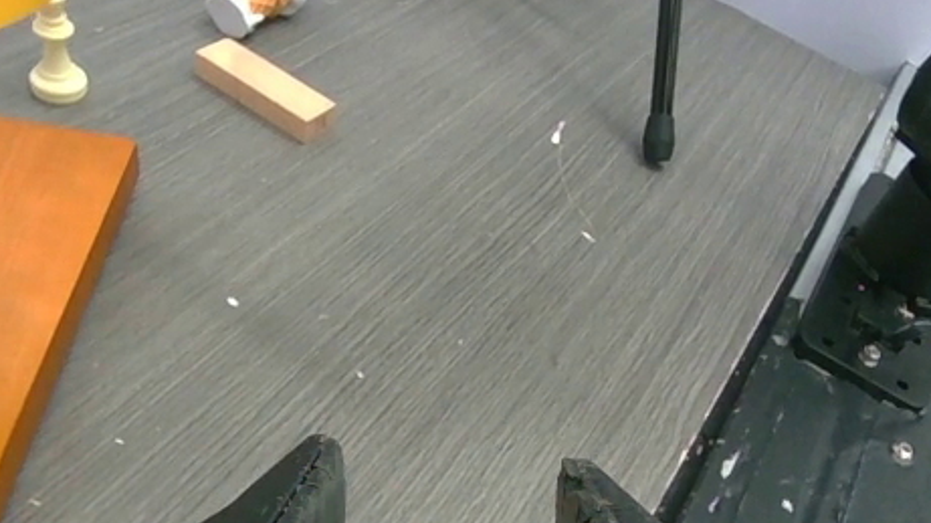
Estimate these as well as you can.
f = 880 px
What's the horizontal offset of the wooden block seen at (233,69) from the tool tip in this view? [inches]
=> Left by 4.6 inches.
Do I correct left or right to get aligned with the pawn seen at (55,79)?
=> Left.
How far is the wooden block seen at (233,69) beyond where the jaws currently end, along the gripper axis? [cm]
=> 32.2 centimetres.
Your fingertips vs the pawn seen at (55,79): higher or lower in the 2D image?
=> Lower.
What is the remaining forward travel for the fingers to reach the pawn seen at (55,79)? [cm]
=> 28.8 centimetres.
